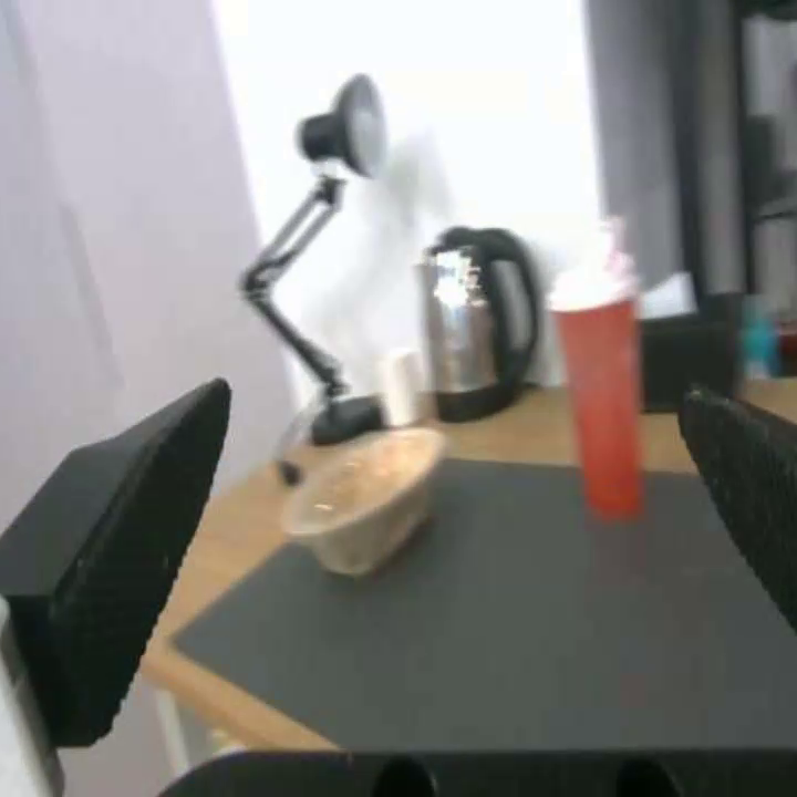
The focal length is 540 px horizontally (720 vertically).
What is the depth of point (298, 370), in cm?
140.7
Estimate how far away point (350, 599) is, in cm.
55.3
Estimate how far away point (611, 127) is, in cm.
83.1
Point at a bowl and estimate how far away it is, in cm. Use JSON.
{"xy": [391, 496], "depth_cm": 54.8}
